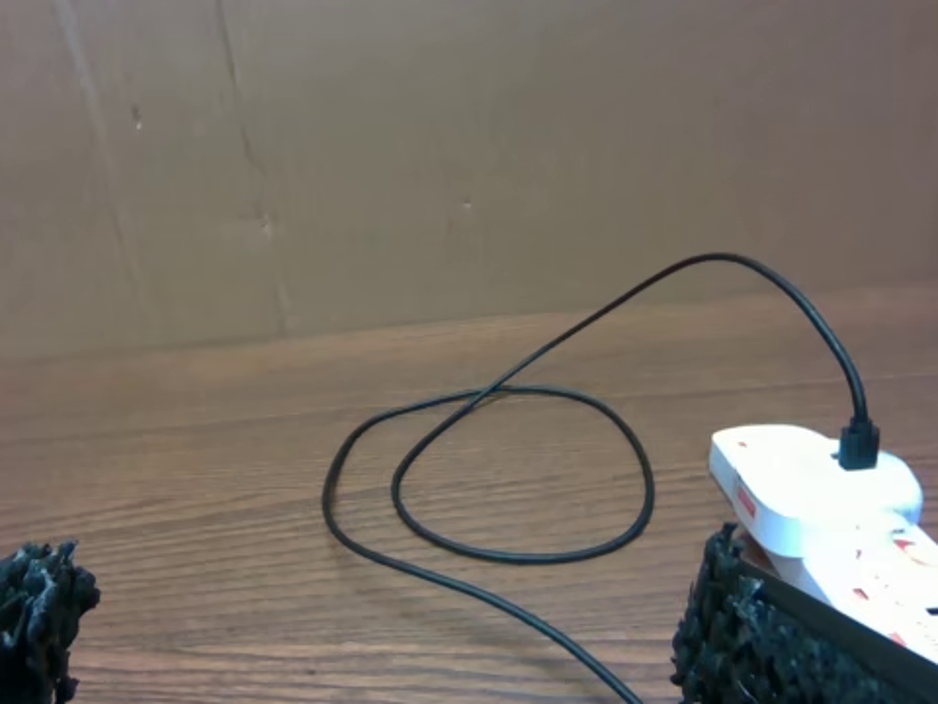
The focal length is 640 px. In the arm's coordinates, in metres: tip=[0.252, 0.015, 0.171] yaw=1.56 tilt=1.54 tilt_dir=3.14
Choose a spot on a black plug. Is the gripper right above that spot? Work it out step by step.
Black plug: at (858, 437)
Spot straight below the gripper: below the image
Gap right in the image ≈ 0.192 m
Gap up in the image ≈ 0.161 m
Image right, in the arm's axes = (cos(yaw), sin(yaw)) = (cos(1.56), sin(1.56)) = (0.011, 1.000)
Image up, in the arm's axes = (-sin(yaw), cos(yaw)) = (-1.000, 0.011)
Move = gap right × image right + gap up × image up = 0.192 × (0.011, 1.000) + 0.161 × (-1.000, 0.011) = (-0.159, 0.194) m
New position = tip + move = (0.252, 0.015) + (-0.159, 0.194) = (0.093, 0.209) m
Length of the move = √((-0.159)² + 0.194²) = 0.251 m
Lined up (within 0.02 m)? 0.251 ≥ 0.02, so no
